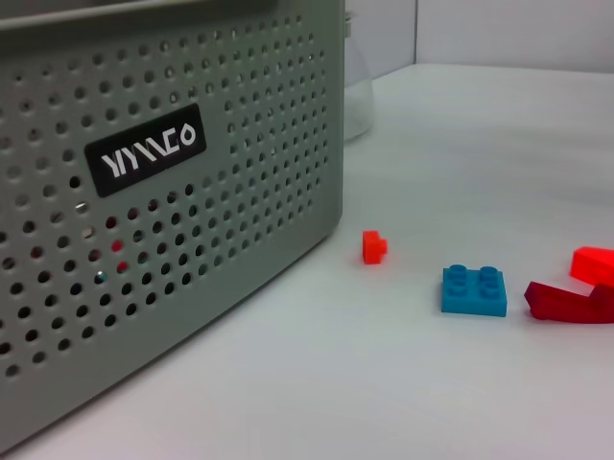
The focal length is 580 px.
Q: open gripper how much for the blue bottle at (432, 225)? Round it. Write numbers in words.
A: Not in view.
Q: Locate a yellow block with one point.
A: No yellow block in this image.
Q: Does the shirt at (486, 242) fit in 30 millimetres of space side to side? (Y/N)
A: No shirt in view.
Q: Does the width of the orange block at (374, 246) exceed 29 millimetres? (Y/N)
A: N.
